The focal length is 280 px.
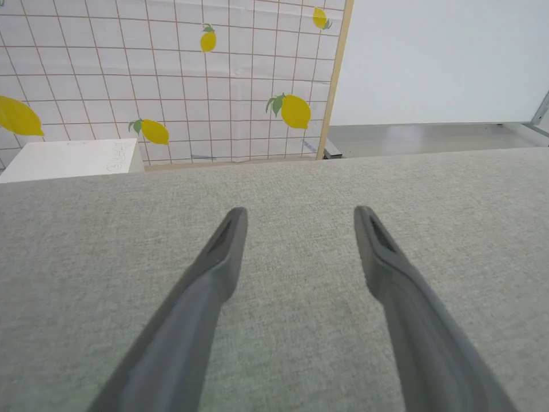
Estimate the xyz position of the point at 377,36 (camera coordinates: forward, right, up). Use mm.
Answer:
(797, 310, 511)

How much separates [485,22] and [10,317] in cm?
126.7

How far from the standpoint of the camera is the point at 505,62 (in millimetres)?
962

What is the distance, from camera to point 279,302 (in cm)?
11.3

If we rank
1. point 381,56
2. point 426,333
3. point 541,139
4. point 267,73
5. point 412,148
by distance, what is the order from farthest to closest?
point 541,139 → point 412,148 → point 381,56 → point 267,73 → point 426,333

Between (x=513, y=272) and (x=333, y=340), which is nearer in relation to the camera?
(x=333, y=340)

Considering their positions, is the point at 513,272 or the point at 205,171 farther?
the point at 205,171

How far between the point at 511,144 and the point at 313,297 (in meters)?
1.487

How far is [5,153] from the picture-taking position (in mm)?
603

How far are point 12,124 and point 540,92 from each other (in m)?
1.816

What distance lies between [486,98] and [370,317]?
4.416 ft

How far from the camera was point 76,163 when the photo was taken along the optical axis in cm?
56.5

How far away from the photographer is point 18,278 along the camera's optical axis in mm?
116

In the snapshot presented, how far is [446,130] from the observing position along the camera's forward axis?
1195 mm

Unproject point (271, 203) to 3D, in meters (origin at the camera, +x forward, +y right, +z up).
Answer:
(0.168, -0.002, 0.001)

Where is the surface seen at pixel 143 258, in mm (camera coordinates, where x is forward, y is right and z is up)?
(128, -59, -24)

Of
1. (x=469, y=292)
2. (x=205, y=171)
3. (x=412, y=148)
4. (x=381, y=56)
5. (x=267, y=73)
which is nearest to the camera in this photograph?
(x=469, y=292)

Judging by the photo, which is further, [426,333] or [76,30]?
[76,30]

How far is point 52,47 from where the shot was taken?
0.502m

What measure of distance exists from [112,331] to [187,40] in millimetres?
593

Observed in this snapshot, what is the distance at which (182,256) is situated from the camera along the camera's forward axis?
0.130 meters

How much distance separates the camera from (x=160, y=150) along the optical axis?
0.685m

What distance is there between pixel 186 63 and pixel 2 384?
0.609 meters
